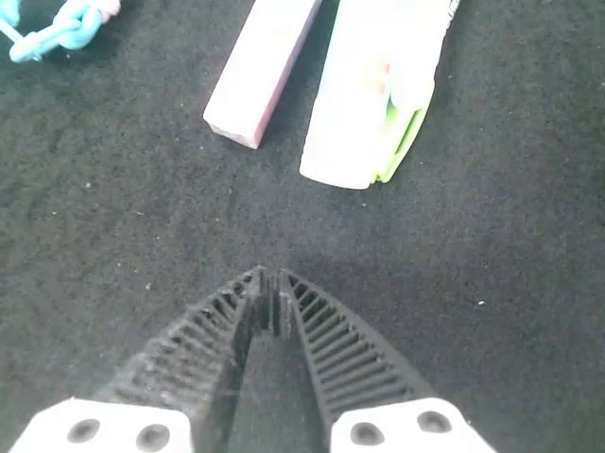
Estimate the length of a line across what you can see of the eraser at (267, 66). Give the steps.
True span ≈ 2.0 cm
Edge pixels: (232, 51), (288, 75)
Apparent span = √((288 − 232)² + (75 − 51)²) = 61 px
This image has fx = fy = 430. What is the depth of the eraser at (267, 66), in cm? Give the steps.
Depth = focal length × true span / apparent span = 430 × 2.0 / 61 = 14.1 cm
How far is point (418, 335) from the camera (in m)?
0.142
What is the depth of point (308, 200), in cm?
14.7
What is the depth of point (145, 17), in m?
0.155
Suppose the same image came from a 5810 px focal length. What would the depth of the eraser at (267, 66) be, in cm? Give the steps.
Depth = focal length × true span / apparent span = 5810 × 2.0 / 61 = 190.5 cm
